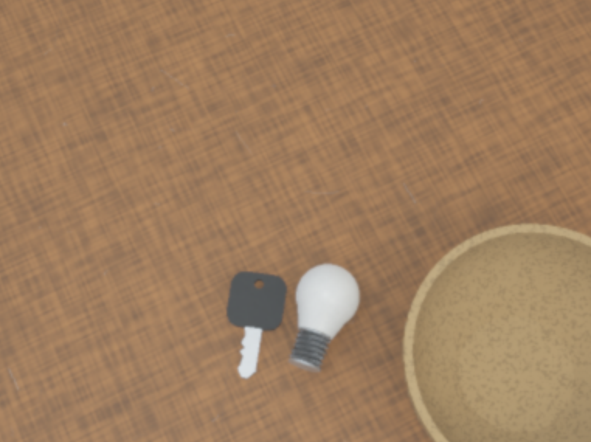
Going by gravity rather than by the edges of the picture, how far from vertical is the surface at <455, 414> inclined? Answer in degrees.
49

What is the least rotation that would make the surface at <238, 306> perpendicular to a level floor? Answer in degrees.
90

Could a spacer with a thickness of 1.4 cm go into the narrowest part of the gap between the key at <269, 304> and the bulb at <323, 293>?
No

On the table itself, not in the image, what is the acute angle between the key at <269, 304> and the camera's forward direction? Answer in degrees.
5

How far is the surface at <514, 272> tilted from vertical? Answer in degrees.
39

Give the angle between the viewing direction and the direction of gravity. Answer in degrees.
18

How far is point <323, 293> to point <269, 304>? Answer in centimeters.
3.0

